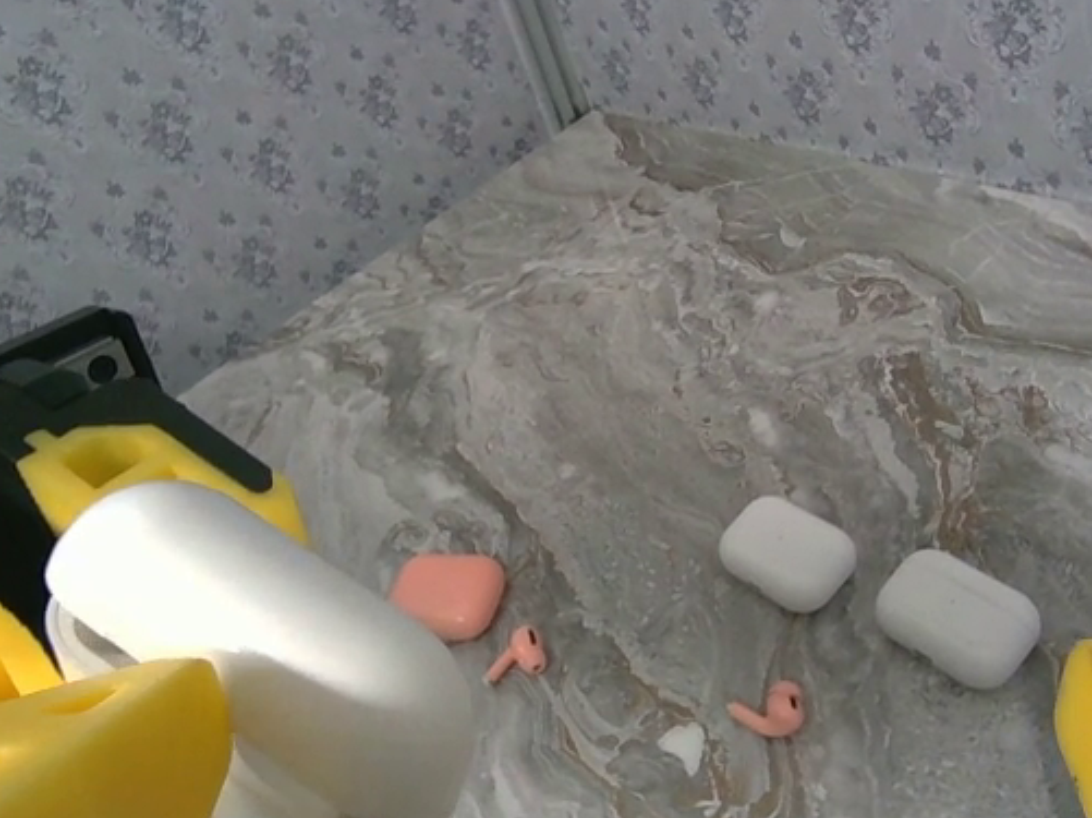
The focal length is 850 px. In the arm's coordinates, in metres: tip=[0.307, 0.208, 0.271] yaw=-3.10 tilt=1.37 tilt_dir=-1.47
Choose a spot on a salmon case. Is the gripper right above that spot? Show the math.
Salmon case: pixel (450, 592)
Where the gripper would land: below the image
Gap right in the image: about -0.158 m
Gap up in the image: about 0.212 m
Image right, in the arm's axes = (cos(yaw), sin(yaw)) = (cos(-3.10), sin(-3.10)) = (-0.999, -0.042)
Image up, in the arm's axes = (-sin(yaw), cos(yaw)) = (0.042, -0.999)
Move = gap right * image right + gap up * image up = -0.158 * (-0.999, -0.042) + 0.212 * (0.042, -0.999) = (0.167, -0.205) m
Target = tip + move = (0.307, 0.208) + (0.167, -0.205) = (0.474, 0.003) m
Distance to move = sqrt(0.167^2 + (-0.205)^2) = 0.264 m
Lined up (within 0.02 m)? 0.264 >= 0.02, so no
